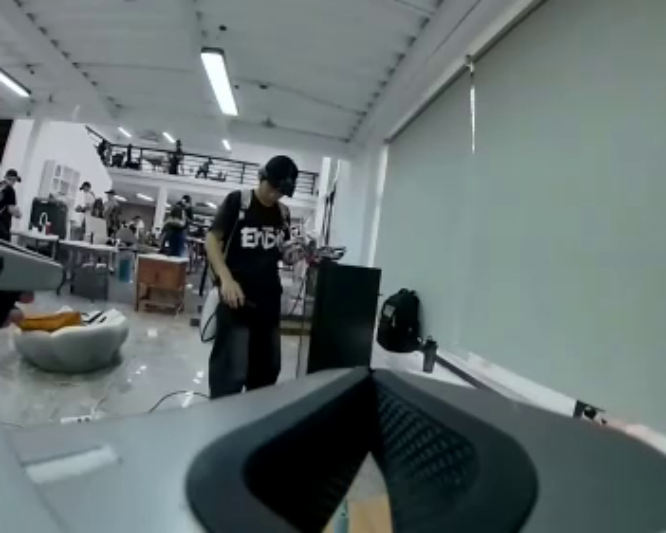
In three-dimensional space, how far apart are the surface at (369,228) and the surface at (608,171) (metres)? approximately 2.64 meters
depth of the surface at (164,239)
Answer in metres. approximately 4.64 meters
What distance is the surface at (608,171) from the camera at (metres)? approximately 0.71 meters
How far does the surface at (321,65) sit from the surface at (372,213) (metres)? approximately 1.69 meters
